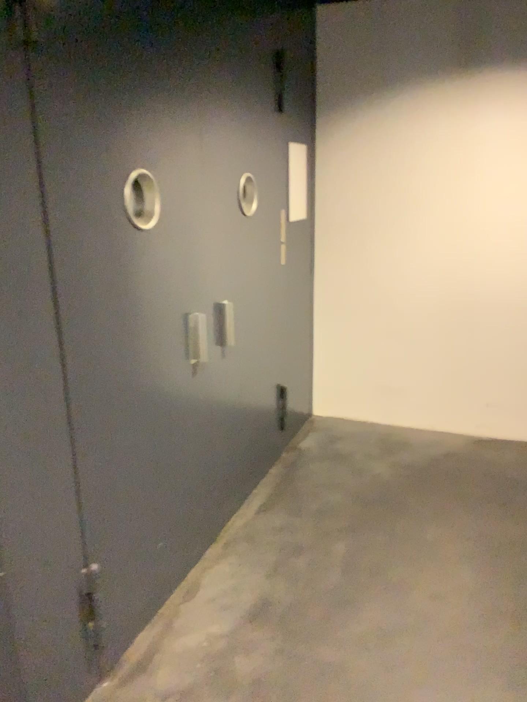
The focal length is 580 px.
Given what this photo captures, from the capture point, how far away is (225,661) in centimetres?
201

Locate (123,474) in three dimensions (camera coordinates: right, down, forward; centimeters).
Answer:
(-47, 44, 196)

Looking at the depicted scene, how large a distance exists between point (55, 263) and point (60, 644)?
1124 millimetres

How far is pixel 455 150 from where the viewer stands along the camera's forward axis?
335cm

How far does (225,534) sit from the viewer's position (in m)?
2.71

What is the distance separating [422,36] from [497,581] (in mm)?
2851

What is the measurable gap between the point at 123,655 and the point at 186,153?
1.82 m

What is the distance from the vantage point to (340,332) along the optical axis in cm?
388

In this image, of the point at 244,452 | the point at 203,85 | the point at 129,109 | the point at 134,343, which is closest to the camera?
the point at 129,109

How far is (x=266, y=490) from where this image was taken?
309 centimetres

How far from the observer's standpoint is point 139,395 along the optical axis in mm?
2016

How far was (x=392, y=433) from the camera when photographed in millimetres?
3801

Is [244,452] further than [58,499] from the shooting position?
Yes

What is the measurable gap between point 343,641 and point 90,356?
1352 mm

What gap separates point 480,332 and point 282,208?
144 cm

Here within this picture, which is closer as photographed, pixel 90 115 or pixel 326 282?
pixel 90 115

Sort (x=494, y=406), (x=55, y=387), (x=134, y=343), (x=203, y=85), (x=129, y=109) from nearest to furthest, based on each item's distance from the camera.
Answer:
1. (x=55, y=387)
2. (x=129, y=109)
3. (x=134, y=343)
4. (x=203, y=85)
5. (x=494, y=406)

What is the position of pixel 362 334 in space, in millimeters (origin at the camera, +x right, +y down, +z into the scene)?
(663, -58, 3852)

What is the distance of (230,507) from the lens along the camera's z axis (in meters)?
2.84

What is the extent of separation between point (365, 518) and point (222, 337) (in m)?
1.14

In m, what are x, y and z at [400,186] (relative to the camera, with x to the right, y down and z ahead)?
(0.84, -0.95, 3.52)

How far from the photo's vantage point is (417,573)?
243 cm

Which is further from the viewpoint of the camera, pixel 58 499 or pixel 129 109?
pixel 129 109
